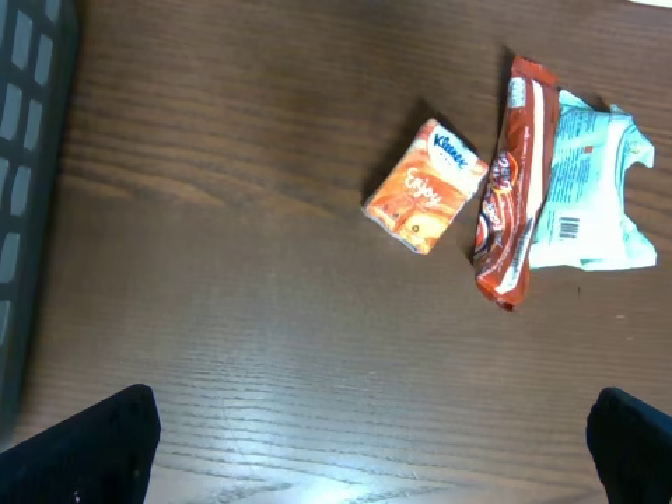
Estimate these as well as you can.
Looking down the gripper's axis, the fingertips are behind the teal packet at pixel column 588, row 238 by 19.7 cm.
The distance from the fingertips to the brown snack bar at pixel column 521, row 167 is 24.2 cm.
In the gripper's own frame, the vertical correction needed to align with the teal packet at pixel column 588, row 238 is 4.9 cm down.
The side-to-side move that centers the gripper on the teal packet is 14.2 cm right.
